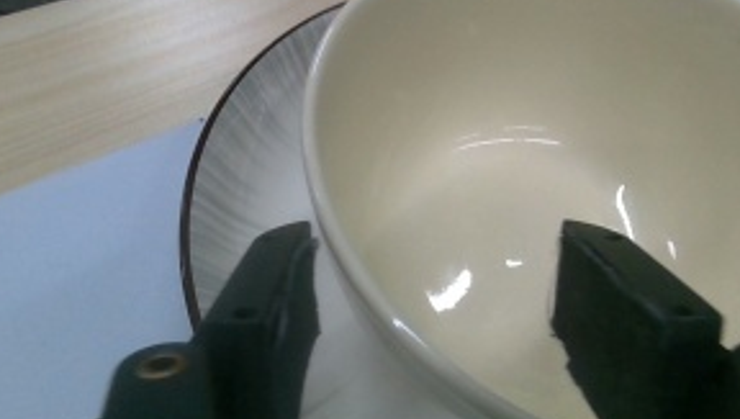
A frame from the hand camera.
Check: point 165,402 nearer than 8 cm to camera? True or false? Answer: True.
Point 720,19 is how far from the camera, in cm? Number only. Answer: 13.4
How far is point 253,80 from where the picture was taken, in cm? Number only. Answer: 15.9
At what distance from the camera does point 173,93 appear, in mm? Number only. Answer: 220
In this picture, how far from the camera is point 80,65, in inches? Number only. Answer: 8.8
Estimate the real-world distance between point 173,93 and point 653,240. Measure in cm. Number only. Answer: 17.9
